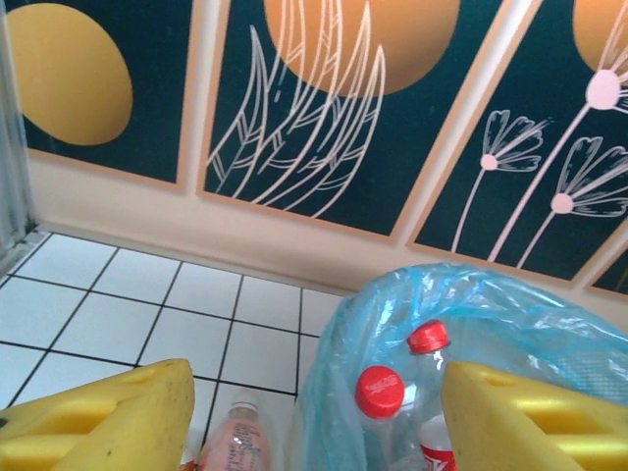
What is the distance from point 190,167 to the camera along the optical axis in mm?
576

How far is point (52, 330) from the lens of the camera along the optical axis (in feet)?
1.539

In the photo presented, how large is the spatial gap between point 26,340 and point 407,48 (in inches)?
22.70

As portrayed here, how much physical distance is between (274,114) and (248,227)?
0.192m

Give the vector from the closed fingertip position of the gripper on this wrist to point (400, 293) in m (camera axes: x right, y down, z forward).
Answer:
(0.060, 0.005, 0.174)

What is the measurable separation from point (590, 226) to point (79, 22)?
79.0 centimetres

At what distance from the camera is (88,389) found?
74 mm

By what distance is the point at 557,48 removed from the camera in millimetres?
475

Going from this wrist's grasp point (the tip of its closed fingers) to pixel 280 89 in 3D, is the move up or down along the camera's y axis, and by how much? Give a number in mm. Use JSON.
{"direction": "up", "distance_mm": 229}

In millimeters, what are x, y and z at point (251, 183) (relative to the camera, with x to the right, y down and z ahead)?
(-92, -83, 590)

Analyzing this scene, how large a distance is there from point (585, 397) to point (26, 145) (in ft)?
2.277

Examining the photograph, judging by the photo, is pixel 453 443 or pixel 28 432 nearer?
pixel 28 432

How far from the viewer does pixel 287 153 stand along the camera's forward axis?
562mm

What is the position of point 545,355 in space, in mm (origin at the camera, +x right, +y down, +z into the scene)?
(185, 94, 305)

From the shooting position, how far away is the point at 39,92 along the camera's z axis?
0.516 m

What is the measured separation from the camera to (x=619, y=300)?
71.9 centimetres

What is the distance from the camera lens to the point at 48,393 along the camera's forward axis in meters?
0.411

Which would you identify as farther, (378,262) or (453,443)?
(378,262)

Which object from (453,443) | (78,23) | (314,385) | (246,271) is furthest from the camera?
(246,271)

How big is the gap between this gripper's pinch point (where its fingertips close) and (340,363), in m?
0.113

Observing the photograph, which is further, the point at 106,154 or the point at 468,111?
the point at 106,154

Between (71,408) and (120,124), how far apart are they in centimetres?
55.4

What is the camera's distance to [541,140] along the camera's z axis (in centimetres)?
54.4

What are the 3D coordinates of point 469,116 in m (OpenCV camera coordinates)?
(0.214, -0.165, 0.526)

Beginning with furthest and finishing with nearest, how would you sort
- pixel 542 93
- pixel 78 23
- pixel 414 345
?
1. pixel 542 93
2. pixel 78 23
3. pixel 414 345

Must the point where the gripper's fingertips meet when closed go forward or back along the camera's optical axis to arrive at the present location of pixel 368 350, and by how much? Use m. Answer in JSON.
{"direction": "forward", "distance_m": 0.162}

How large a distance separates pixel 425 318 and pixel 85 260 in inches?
19.96
